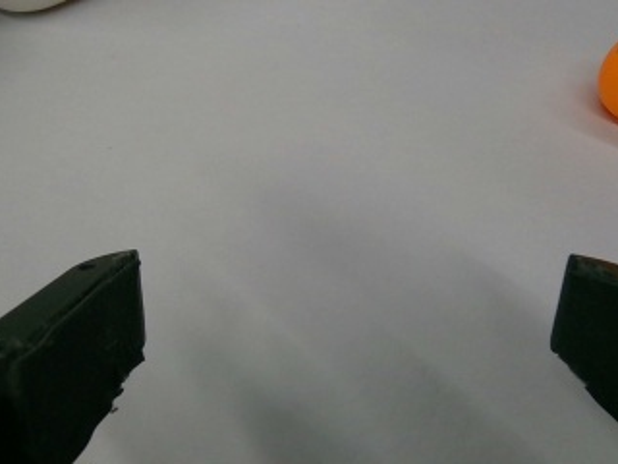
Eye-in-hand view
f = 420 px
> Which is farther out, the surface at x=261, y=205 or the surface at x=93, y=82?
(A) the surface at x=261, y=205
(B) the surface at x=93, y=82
B
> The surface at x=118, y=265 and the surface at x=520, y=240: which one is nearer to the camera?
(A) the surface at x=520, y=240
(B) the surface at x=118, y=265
B
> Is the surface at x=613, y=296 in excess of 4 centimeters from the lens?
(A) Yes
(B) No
A
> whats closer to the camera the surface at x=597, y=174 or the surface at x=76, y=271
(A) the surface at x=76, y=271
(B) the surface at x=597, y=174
A
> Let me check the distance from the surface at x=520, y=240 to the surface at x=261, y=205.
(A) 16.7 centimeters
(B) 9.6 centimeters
B
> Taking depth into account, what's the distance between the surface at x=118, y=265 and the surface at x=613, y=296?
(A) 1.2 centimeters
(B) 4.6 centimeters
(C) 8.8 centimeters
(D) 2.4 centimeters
C
